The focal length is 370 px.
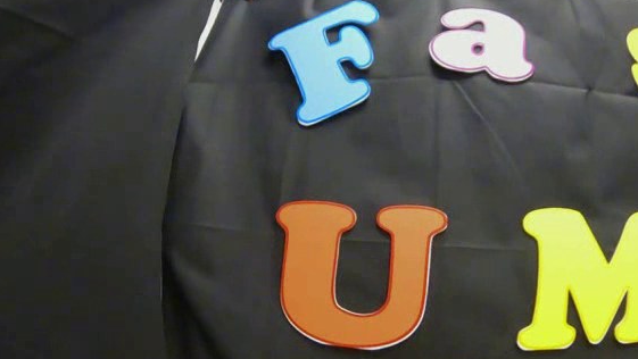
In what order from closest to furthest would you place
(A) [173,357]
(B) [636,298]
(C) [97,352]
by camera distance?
(B) [636,298], (C) [97,352], (A) [173,357]

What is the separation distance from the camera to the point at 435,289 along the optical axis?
0.548 metres

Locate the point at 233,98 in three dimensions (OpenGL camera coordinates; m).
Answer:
(-0.195, 0.208, -0.785)

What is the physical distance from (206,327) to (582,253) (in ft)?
2.358

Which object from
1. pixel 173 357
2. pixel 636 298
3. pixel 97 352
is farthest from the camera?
pixel 173 357

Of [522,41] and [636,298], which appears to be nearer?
[636,298]

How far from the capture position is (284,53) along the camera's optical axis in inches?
31.30

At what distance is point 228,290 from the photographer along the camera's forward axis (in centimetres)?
64.9

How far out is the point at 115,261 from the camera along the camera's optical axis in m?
0.606

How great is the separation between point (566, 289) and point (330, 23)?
2.629 ft

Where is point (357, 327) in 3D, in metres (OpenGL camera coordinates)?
(0.059, -0.284, -0.563)

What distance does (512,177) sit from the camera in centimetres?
57.0

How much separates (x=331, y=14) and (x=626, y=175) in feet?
2.476

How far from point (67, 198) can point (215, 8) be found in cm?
68.3

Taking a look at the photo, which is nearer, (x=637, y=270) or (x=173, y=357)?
(x=637, y=270)

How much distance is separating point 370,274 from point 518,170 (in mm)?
335

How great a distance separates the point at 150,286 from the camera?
0.652 metres

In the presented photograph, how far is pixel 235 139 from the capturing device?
2.453 ft

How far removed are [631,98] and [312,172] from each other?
686 millimetres

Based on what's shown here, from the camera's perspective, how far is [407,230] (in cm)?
59.3

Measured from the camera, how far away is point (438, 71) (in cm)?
67.5

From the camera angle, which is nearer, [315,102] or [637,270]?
[637,270]

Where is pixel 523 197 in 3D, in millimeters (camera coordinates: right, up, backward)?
(350, -28, -553)
